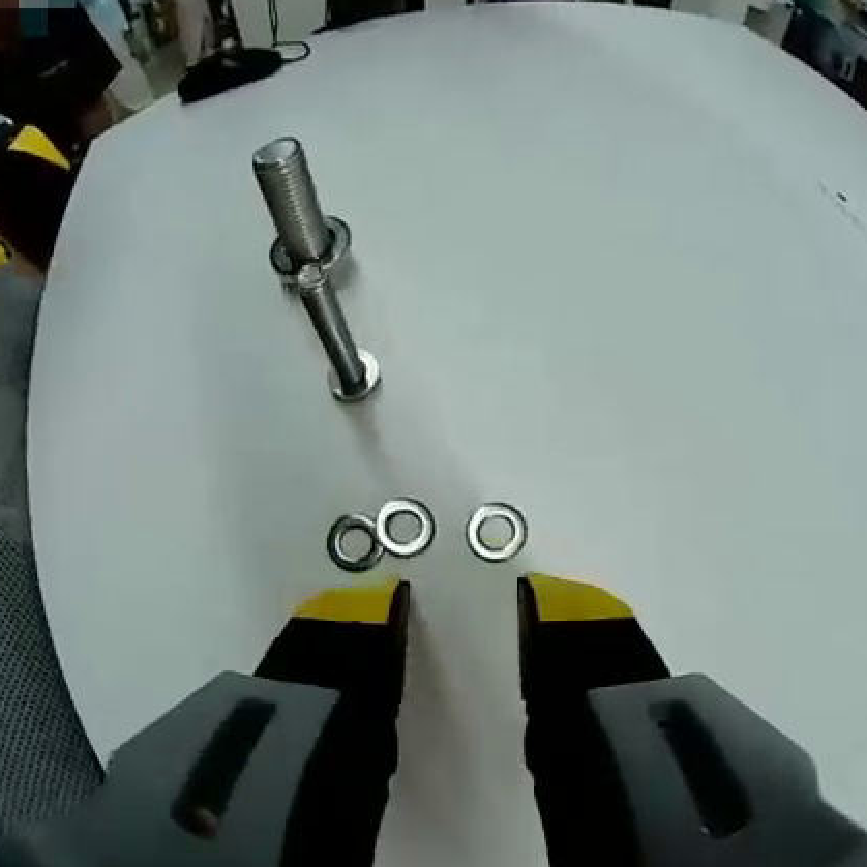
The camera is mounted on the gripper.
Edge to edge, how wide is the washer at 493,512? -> The width of the washer at 493,512 is 20 mm.
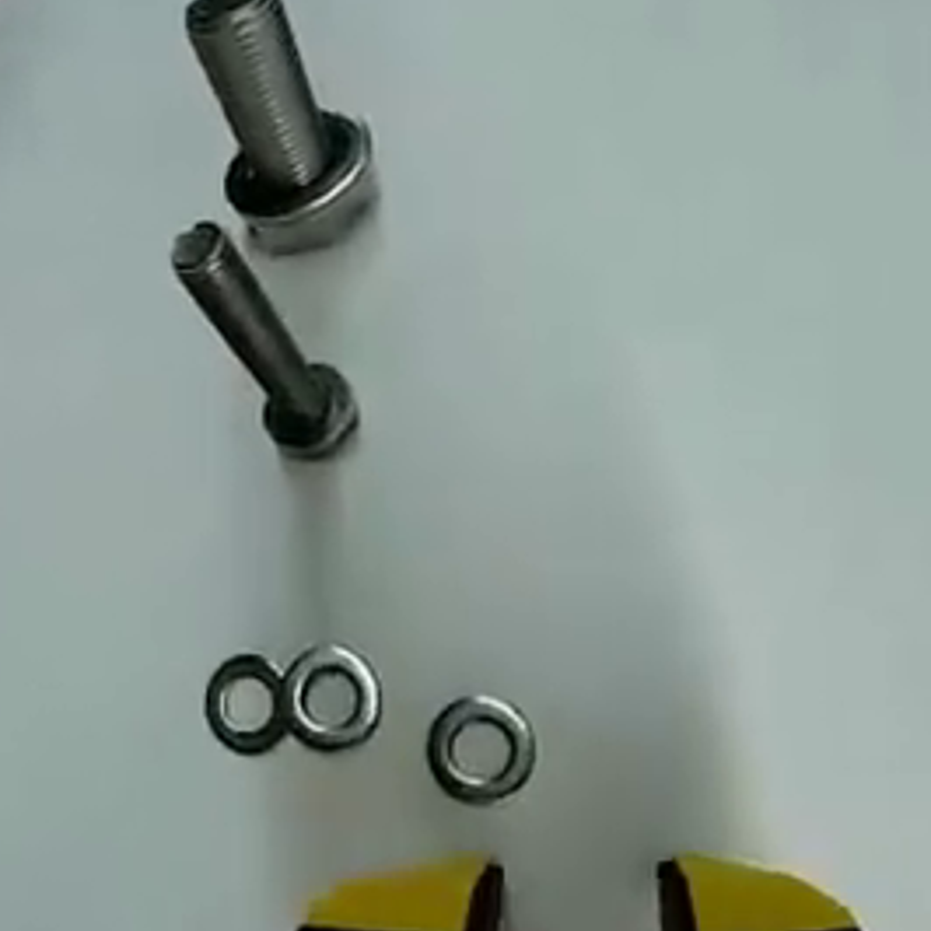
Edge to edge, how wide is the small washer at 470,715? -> The width of the small washer at 470,715 is 19 mm.
